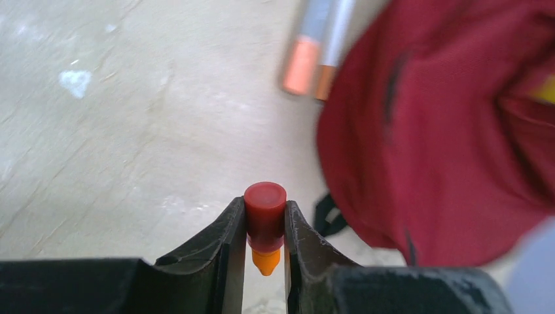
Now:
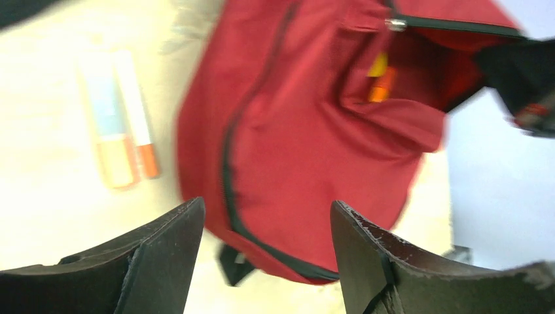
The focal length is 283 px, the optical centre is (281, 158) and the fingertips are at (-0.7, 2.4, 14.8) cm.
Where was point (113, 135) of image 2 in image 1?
[312, 39]
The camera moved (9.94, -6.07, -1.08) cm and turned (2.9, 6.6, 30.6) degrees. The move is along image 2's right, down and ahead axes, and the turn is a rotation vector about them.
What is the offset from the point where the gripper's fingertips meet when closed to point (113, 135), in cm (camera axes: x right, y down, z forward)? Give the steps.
In image 1: (312, 39)
Lens distortion: small
With the camera's turn undone = (312, 39) rotated by (-2.9, -6.6, -30.6) degrees = (220, 63)
Parallax in x = 220 − 113 = 107 px
Pixels from centre = 220 − 281 = -61 px
Depth = (focal length × move right − pixels from centre × move ahead) / parallax = (283 × 9.94 − (-61) × (-1.08)) / 107 = (2813.02 − 65.88) / 107 = 2747.14 / 107 = 25.7 cm
Right of the camera = (x − centre x) × depth / focal length = (113 − 281) × 25.7 / 283 = -15.3 cm
Down from the camera = (y − centre y) × depth / focal length = (135 − 158) × 25.7 / 283 = -2.1 cm
Offset = (right, down, depth) − fingertips = (-15.3, -2.1, 25.7) − (-0.7, 2.4, 14.8) = (-14.6, -4.5, 10.9) cm
Would closing now pinch that exact spot? no
